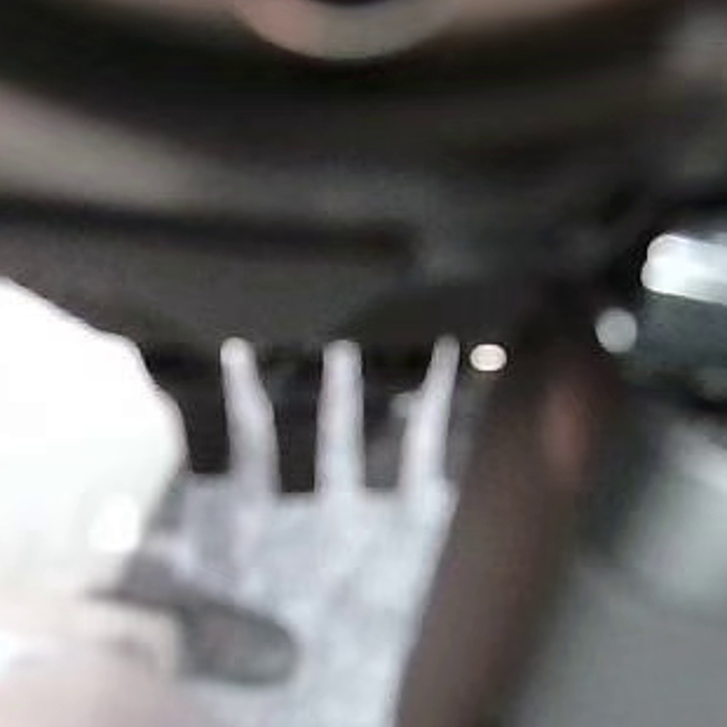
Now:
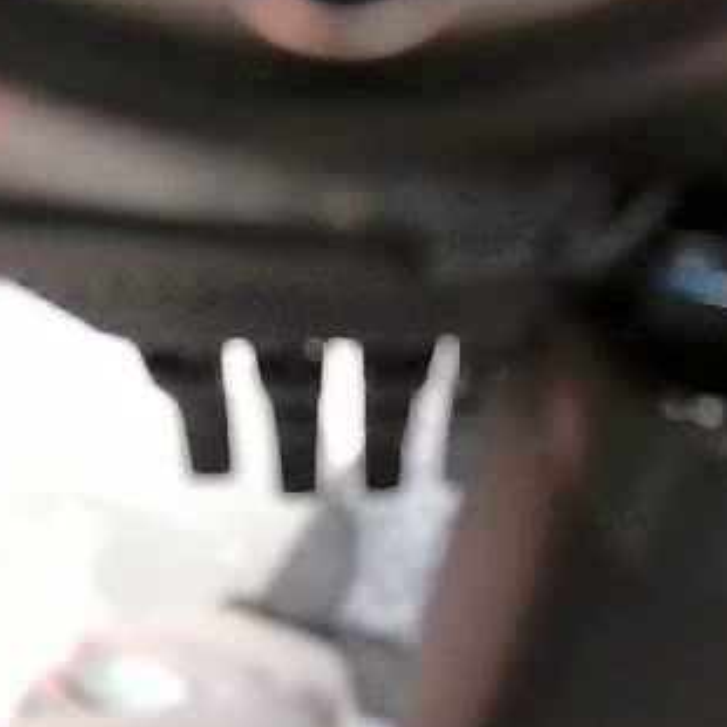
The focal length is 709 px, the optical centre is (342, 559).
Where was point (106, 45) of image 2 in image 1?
on the gripper
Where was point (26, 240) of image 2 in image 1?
on the gripper
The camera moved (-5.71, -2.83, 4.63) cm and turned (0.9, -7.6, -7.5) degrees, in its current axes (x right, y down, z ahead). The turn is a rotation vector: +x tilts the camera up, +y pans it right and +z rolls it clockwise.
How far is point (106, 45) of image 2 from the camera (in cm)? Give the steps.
Same point in image 1: it moves with the camera, so can't triangulate
Estimated depth ≈ 4.0 cm
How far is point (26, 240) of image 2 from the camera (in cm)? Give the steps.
Same point in image 1: it moves with the camera, so can't triangulate
Estimated depth ≈ 5.2 cm
